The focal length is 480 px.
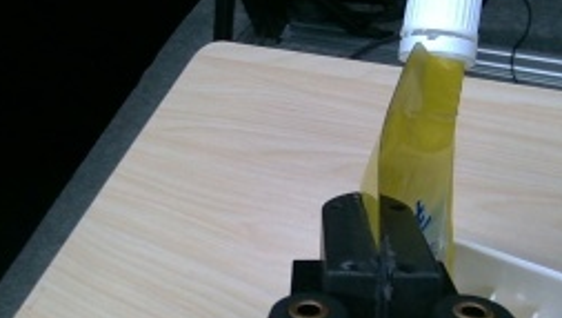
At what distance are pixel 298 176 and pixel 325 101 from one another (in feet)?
0.26

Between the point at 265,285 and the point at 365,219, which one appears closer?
the point at 365,219

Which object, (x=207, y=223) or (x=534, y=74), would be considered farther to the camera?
(x=534, y=74)

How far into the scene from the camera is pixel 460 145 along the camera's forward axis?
36.6cm

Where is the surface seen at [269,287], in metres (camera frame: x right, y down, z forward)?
(-0.008, 0.093, 0.343)

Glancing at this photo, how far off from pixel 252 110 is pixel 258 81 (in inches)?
1.37

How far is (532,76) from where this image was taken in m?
1.05

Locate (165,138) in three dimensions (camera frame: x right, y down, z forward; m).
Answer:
(-0.108, -0.018, 0.465)

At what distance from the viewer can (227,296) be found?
0.35 m

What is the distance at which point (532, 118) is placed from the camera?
0.36m

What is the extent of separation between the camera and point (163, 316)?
0.36m

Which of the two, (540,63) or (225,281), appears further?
(540,63)

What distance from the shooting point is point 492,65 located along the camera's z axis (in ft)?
3.65

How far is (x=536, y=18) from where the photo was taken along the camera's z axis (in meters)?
1.24

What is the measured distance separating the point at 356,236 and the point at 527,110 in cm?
32.9

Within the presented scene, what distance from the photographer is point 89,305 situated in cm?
38.5

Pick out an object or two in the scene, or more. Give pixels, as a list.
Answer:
- yellow pouch (420, 152)
- white screw cap (443, 12)

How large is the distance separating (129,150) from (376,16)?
3.341 feet
